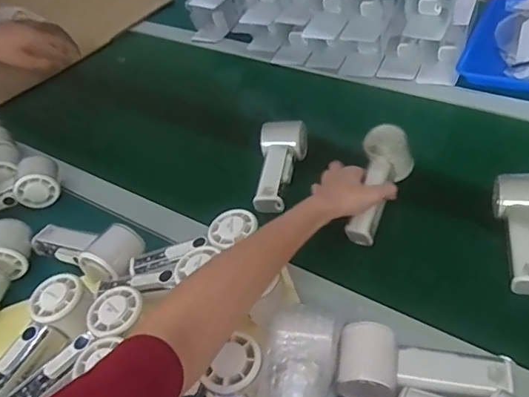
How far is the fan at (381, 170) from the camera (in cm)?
63.7
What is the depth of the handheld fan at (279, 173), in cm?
71.8
